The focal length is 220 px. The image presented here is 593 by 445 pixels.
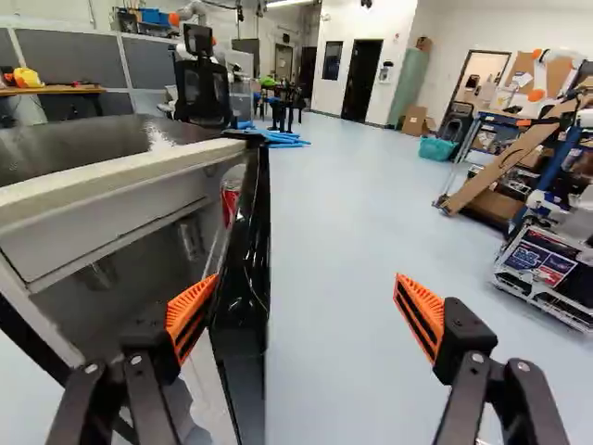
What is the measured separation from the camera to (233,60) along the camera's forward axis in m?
3.098

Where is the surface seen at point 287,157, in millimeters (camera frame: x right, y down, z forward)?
(-255, -1031, 3113)

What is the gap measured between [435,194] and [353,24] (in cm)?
644.1

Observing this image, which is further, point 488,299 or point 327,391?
point 488,299

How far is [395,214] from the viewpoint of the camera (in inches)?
79.99

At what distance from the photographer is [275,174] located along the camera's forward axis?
2521 millimetres

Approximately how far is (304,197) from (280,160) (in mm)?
1088

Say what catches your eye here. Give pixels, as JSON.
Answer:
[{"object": "open door", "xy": [246, 324]}, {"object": "red can", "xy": [229, 199]}]

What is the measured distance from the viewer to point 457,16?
529.3 centimetres

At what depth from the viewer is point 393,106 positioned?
20.220 ft

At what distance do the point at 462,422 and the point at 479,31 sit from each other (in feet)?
26.720

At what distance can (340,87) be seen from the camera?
275.86 inches

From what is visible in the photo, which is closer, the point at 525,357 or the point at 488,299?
the point at 525,357

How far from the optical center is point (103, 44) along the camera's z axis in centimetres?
216.7

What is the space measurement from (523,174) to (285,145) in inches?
115.44

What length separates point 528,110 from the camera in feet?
11.132

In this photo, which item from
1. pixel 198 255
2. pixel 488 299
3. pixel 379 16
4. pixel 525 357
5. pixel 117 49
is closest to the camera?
pixel 198 255

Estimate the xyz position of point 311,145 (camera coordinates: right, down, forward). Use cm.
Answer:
(10.2, -148.3, 384.5)
